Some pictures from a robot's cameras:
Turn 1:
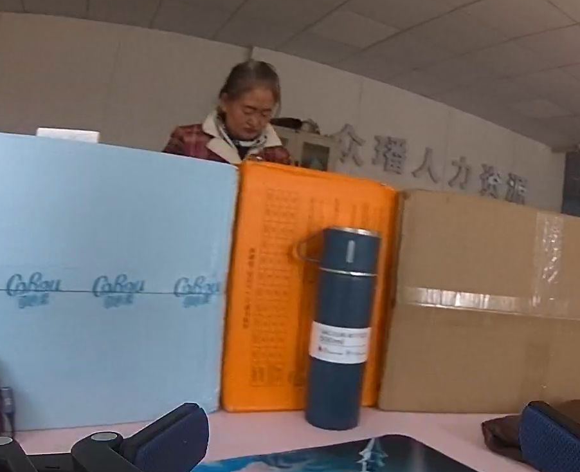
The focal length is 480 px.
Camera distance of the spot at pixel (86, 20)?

3.70 m

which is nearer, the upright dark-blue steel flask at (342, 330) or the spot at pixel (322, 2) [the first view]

the upright dark-blue steel flask at (342, 330)

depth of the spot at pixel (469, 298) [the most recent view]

0.58 m

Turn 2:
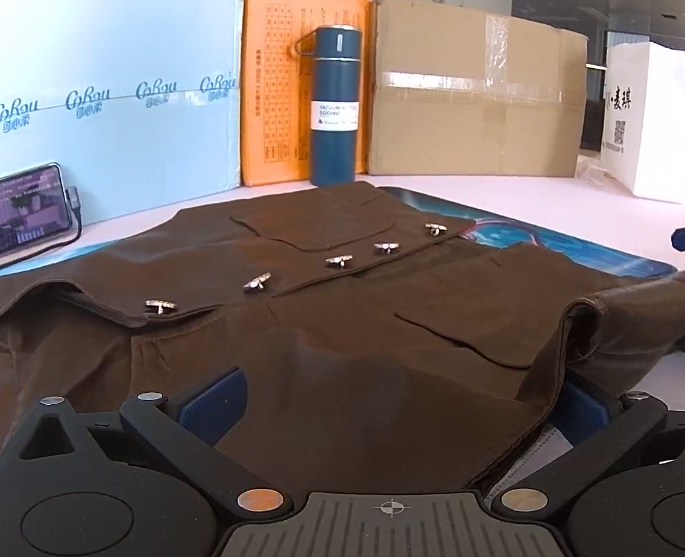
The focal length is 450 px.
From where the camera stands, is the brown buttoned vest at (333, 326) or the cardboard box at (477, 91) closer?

the brown buttoned vest

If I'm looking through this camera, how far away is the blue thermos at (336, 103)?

0.58 m

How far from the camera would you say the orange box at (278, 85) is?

0.59 m

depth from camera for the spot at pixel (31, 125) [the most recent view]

0.38 m

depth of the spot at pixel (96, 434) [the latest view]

0.08 m

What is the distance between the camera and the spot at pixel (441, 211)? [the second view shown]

0.51 m

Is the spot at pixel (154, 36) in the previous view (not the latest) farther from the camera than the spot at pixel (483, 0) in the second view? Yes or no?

no

